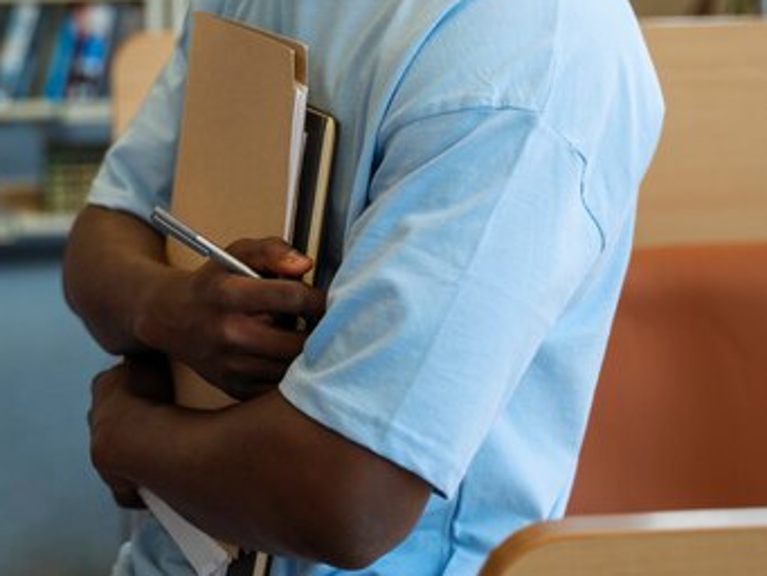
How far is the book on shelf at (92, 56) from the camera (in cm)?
451.6
